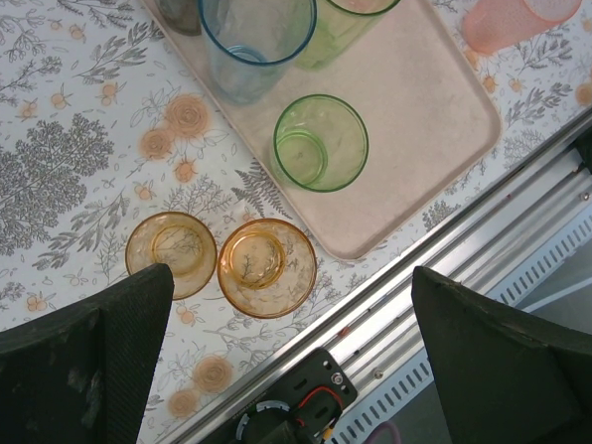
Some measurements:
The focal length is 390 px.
1. Given the point at (34, 154) and the point at (56, 428), return the one closer to the camera.
The point at (56, 428)
2. Depth estimate for the point at (137, 432), please.
~11.6 cm
3. Is the point at (51, 223) nearer the camera than the point at (394, 393) is? True or false?
True
4. Let me know the depth of the point at (517, 98).
~48.4 cm
